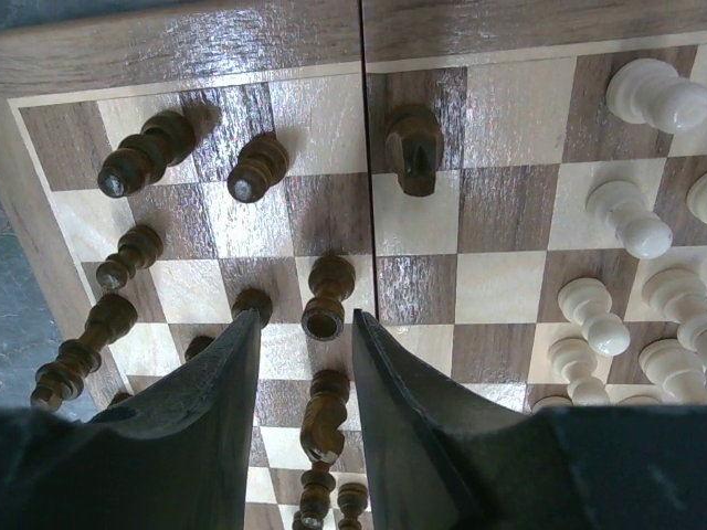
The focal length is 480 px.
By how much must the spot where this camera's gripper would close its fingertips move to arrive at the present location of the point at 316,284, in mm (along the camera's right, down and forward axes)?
(2, -11, 20)

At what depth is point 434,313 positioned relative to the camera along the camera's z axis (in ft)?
0.599

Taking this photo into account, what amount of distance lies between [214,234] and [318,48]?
7.4 centimetres

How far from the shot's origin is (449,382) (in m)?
0.092

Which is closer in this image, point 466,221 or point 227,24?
point 227,24

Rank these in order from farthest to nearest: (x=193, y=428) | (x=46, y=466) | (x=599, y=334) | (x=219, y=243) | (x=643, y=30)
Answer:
(x=219, y=243) > (x=599, y=334) > (x=643, y=30) > (x=193, y=428) > (x=46, y=466)

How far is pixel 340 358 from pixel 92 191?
0.116 metres

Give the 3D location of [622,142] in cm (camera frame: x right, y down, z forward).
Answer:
(7.9, -3.6, 14.7)

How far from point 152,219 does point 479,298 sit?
0.406 ft

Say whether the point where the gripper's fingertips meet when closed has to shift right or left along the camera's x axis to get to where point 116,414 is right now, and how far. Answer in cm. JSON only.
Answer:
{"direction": "left", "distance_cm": 2.1}

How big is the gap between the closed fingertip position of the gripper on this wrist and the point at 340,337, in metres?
0.046

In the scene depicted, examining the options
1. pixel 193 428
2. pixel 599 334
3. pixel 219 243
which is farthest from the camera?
pixel 219 243

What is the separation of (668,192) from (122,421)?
0.164 metres

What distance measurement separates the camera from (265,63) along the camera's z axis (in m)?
0.141

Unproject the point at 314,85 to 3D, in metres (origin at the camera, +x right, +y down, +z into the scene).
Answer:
(-0.012, -0.054, 0.143)

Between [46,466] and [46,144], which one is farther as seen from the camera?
[46,144]

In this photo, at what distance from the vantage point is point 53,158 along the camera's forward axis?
0.527 ft

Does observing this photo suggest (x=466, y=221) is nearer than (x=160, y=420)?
No

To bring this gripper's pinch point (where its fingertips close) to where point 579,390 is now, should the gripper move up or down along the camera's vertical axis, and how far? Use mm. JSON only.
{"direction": "down", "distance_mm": 25}

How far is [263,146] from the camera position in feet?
0.479

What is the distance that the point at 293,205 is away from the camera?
164 millimetres

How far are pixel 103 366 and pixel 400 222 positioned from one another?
0.505 ft

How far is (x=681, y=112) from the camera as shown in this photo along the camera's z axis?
116 mm

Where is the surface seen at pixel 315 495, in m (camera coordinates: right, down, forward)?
(-0.016, 0.094, 0.192)

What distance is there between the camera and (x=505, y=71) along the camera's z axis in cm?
13.9

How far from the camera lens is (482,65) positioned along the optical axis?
0.138 metres

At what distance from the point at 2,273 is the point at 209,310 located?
119mm
